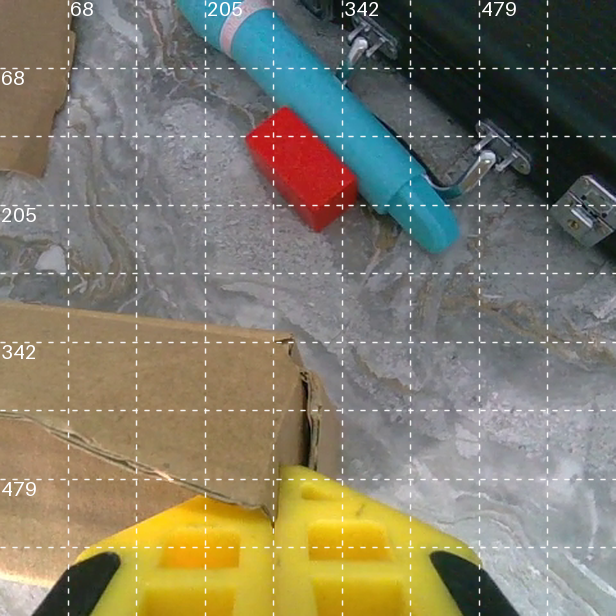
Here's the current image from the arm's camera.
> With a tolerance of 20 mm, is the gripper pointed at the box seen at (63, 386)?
no
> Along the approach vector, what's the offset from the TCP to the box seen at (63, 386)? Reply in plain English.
Measured along the approach axis, the fingertips are short of the box seen at (63, 386) by 7 mm.
